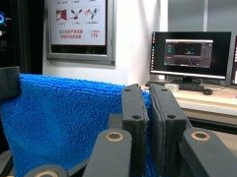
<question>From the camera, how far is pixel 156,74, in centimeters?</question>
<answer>188.1 cm from the camera.</answer>
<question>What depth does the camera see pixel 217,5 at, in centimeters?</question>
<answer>170.5 cm, roughly.</answer>
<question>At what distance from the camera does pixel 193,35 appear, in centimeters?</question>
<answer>Somewhere near 166.1 cm.</answer>
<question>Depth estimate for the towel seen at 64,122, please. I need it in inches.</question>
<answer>It's 6.3 in away.</answer>
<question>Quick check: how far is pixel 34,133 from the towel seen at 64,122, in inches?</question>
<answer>Straight line: 1.5 in.</answer>
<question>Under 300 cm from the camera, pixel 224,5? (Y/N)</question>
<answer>Y</answer>
